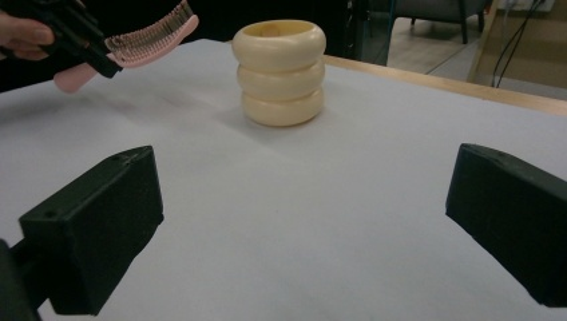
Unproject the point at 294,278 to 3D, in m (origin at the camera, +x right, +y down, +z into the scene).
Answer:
(0.007, 0.076, 0.185)

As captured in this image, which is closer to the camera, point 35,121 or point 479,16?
point 35,121

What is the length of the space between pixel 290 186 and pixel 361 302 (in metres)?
0.113

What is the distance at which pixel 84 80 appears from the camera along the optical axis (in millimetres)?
401

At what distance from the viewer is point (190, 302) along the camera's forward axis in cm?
17.5

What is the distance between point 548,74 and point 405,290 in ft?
4.792

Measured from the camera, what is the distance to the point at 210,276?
18.9 centimetres

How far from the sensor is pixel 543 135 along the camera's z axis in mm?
294

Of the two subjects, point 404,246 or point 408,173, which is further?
point 408,173

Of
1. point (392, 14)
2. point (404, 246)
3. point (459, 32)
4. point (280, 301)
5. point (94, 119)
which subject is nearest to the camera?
point (280, 301)

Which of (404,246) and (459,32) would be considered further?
(459,32)

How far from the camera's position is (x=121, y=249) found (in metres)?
0.069

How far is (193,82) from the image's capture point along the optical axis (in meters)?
0.470

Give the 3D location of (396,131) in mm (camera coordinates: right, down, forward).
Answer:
(124, -31, 318)

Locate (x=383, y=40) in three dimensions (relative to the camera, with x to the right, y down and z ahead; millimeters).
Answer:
(692, -827, 2006)

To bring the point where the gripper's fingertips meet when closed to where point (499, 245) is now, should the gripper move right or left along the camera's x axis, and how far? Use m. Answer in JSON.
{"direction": "right", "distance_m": 0.048}

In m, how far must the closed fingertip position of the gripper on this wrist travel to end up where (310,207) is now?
0.127

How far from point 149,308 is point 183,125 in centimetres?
22.9

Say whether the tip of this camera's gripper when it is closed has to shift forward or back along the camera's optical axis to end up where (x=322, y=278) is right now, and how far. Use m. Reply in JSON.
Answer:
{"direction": "forward", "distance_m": 0.071}

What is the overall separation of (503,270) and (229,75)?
1.436 ft

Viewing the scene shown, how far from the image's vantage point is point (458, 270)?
18.1 centimetres

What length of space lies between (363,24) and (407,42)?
5.647 ft

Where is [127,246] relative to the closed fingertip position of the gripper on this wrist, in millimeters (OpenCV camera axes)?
(-47, 15, -41)

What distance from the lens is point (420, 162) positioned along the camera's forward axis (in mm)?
272

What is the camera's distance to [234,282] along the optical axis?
18.4cm

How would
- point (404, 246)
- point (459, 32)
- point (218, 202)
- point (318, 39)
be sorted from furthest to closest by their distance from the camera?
point (459, 32), point (318, 39), point (218, 202), point (404, 246)
